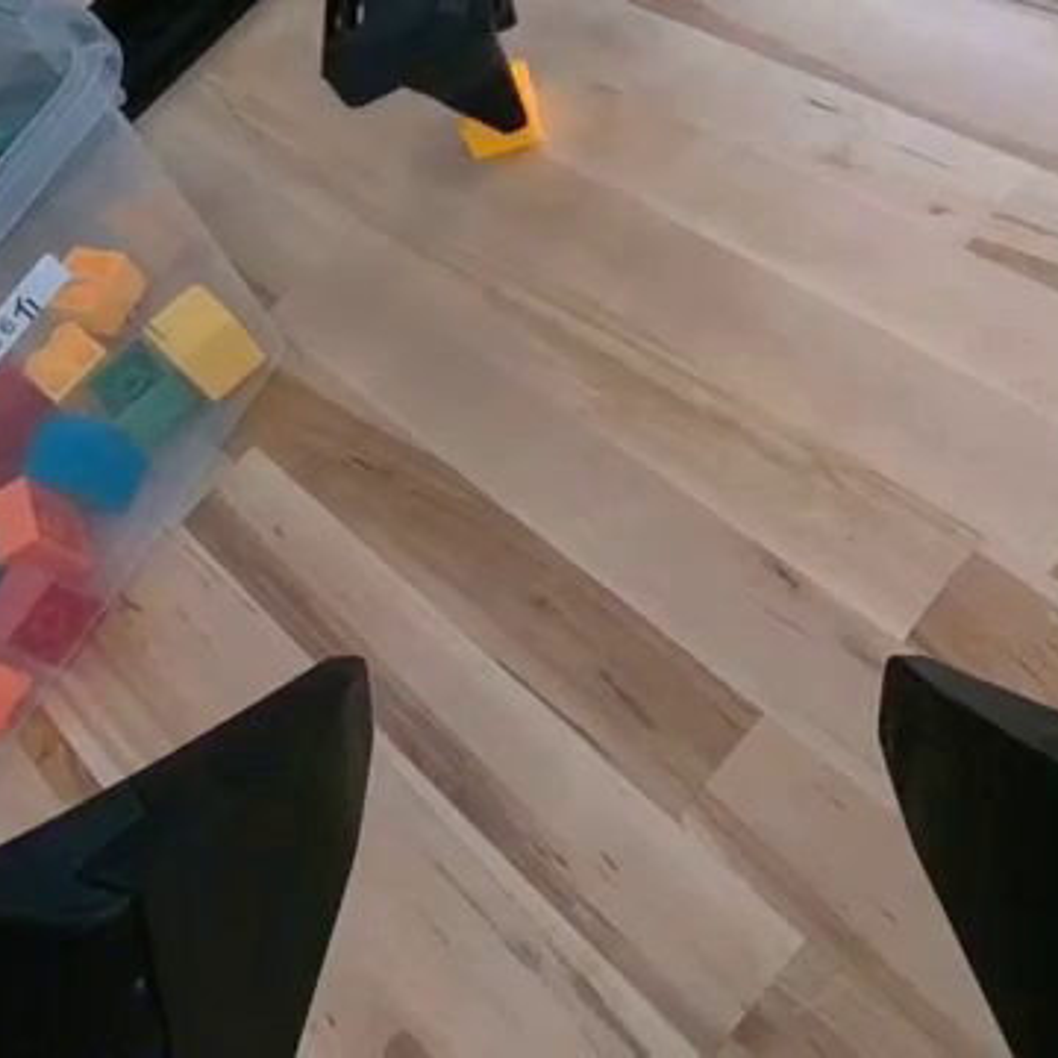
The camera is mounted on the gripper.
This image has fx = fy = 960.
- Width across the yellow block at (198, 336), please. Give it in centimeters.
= 3.0
